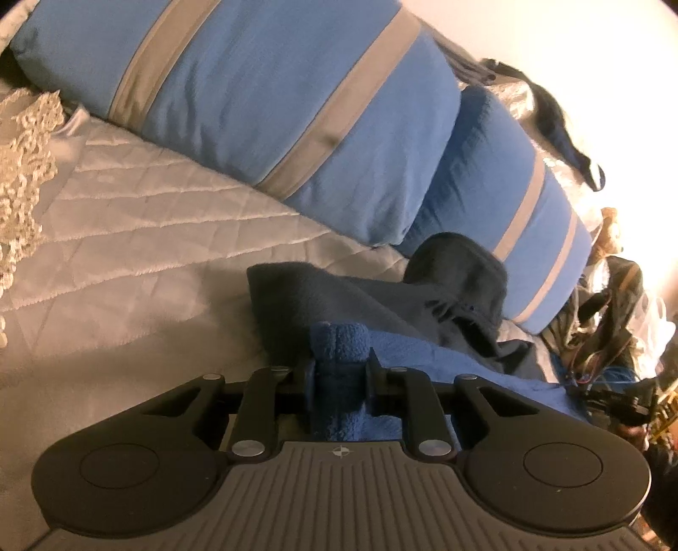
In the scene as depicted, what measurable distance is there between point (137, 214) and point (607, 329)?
1.090 m

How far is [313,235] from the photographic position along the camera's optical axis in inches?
14.41

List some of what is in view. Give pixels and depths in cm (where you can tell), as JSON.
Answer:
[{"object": "pale quilted bedspread", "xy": [148, 237], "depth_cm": 20.3}, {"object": "bright blue fleece garment", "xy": [445, 360]}]

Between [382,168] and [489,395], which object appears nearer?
[489,395]

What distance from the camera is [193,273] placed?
21.1 cm

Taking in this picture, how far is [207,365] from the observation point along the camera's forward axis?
0.170 meters

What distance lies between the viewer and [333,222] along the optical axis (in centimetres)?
39.4

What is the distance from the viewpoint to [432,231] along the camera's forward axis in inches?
18.58

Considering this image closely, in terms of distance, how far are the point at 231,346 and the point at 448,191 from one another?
38.9 centimetres

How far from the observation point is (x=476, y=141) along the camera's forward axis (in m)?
0.422

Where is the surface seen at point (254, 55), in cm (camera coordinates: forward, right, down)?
(23.4, -8.3, -21.6)

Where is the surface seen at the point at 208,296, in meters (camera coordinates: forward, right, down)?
(0.206, -0.092, 0.009)

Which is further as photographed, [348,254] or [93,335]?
[348,254]

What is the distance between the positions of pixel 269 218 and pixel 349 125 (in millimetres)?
137

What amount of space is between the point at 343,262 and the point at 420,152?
183 millimetres

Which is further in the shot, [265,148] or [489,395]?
[265,148]

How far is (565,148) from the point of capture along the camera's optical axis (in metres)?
0.551

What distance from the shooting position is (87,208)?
0.582 ft
